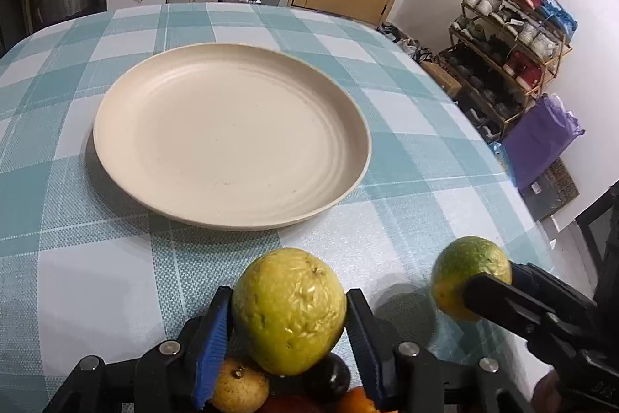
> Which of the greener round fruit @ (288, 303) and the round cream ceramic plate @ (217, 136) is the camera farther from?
The round cream ceramic plate.
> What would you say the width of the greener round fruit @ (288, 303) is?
Approximately 1.6 inches.
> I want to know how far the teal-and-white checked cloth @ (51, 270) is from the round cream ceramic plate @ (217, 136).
Approximately 5.6 inches.
